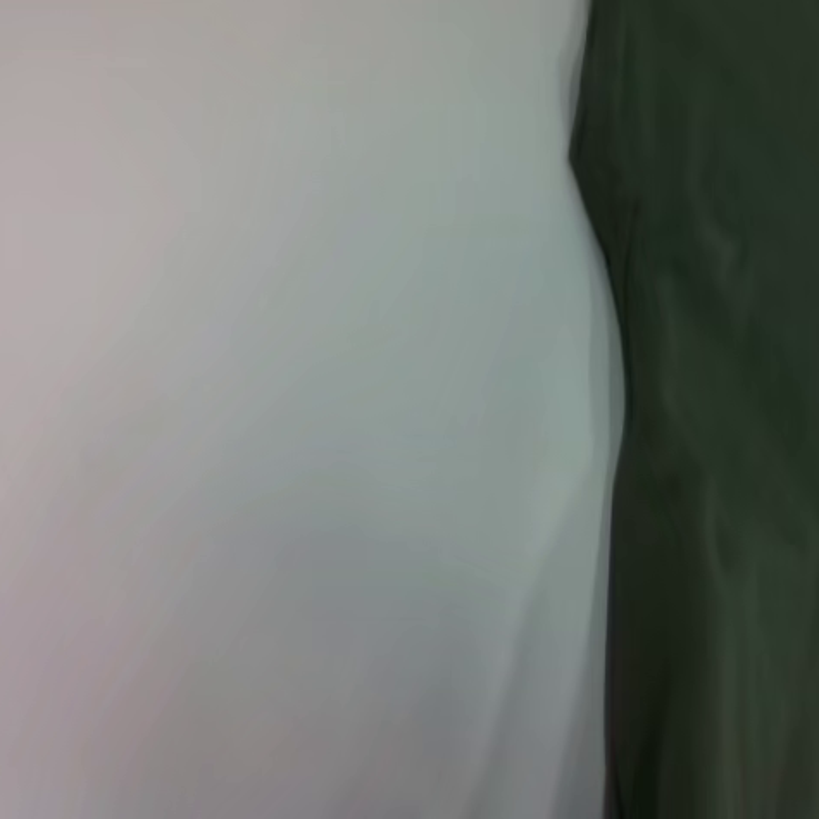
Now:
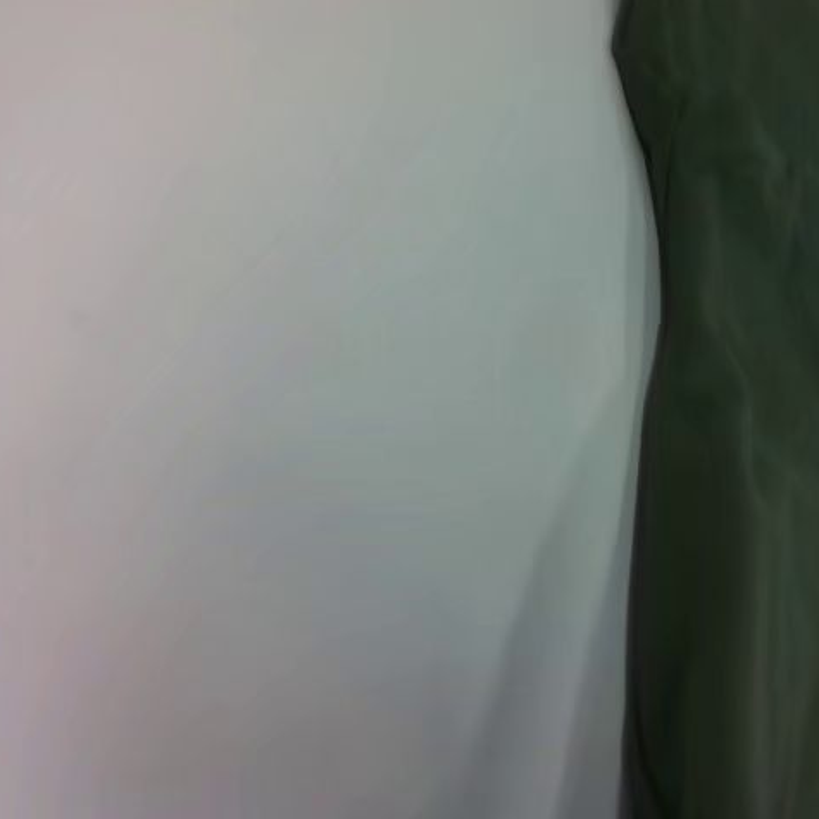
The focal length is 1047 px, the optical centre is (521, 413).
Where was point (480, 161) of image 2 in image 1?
[449, 282]
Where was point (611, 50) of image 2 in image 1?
[569, 160]
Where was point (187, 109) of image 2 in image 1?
[183, 270]
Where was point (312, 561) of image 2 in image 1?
[308, 670]
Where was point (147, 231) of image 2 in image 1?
[152, 385]
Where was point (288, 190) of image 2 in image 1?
[276, 332]
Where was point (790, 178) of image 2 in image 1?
[745, 261]
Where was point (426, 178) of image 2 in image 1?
[400, 304]
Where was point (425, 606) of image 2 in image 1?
[412, 702]
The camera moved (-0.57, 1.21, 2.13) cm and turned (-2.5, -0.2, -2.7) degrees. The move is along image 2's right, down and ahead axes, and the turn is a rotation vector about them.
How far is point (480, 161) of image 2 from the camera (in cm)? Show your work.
Same point in image 1: (449, 282)
Lens distortion: small
Without the rotation = (449, 282) rotated by (2.5, 0.2, 2.7) degrees = (460, 232)
Shift in y = 232 - 161 = 71 px
Pixels from centre = 232 - 413 = -181 px
Depth = (focal length * move down - pixels from centre * move ahead) / shift = (1047 * 1.21 - (-181) * 2.13) / 71 = (1266.87 - (-385.53)) / 71 = 1652.4 / 71 = 23.3 cm
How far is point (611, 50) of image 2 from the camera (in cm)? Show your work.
Same point in image 1: (569, 160)
Lens distortion: small
Without the rotation = (569, 160) rotated by (2.5, 0.2, 2.7) degrees = (586, 114)
Shift in y = 114 - 50 = 64 px
Pixels from centre = 114 - 413 = -299 px
Depth = (focal length * move down - pixels from centre * move ahead) / shift = (1047 * 1.21 - (-299) * 2.13) / 64 = (1266.87 - (-636.87)) / 64 = 1903.74 / 64 = 29.7 cm
